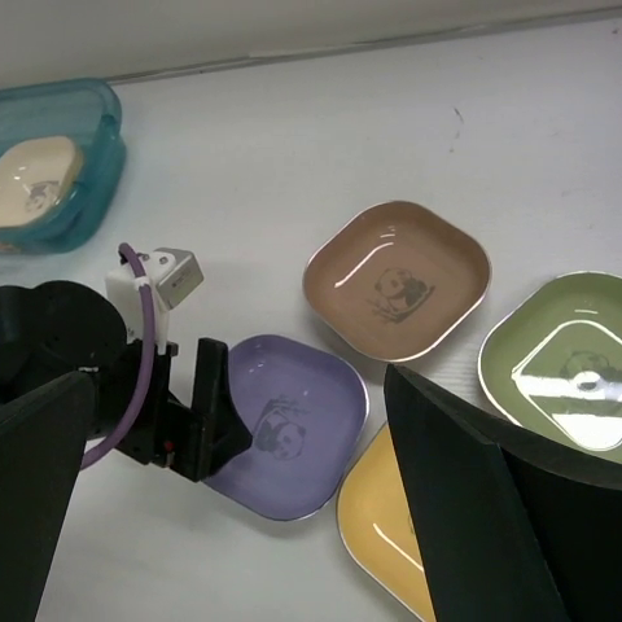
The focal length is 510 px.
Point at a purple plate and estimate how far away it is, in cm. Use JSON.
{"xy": [299, 398], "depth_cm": 46.1}
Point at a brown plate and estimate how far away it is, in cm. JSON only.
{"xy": [401, 275], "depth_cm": 48.1}
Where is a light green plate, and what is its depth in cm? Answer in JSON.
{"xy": [573, 366], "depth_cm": 39.7}
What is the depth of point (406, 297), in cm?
47.0
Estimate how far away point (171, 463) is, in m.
0.36
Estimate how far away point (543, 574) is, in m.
0.07
